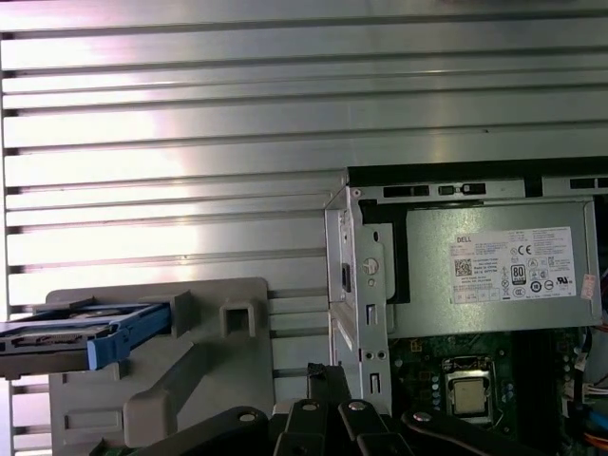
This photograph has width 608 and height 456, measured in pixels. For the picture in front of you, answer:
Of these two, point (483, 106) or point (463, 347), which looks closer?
point (463, 347)

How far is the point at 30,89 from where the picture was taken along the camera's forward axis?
0.379 metres

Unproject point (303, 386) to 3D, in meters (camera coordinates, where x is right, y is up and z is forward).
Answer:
(-0.001, -0.153, 0.373)

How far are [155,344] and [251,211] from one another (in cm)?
16.1

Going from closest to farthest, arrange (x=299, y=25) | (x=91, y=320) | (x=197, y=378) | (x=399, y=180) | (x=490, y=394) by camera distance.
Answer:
(x=399, y=180) → (x=91, y=320) → (x=197, y=378) → (x=490, y=394) → (x=299, y=25)

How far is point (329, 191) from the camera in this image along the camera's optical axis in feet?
1.258

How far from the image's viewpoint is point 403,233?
213mm

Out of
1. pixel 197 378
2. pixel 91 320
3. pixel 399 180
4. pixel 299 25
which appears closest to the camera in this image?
pixel 399 180

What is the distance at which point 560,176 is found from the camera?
218 millimetres

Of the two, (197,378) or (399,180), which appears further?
(197,378)

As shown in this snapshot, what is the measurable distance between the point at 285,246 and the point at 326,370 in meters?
0.232

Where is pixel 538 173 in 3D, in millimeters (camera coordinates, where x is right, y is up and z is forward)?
(136, 35, 217)

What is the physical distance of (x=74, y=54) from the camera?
38.0 centimetres

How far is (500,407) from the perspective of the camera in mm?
360

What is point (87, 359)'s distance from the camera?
0.718 feet

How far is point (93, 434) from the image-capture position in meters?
0.359

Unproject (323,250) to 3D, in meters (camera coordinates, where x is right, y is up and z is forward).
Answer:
(0.019, -0.018, 0.382)

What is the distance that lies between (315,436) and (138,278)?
1.081ft

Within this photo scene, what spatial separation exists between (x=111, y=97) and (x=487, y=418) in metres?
0.490

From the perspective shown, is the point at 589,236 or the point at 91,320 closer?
the point at 589,236

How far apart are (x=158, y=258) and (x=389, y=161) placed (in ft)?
0.835

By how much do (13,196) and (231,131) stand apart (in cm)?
22.9

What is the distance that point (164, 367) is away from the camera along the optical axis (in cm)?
36.5
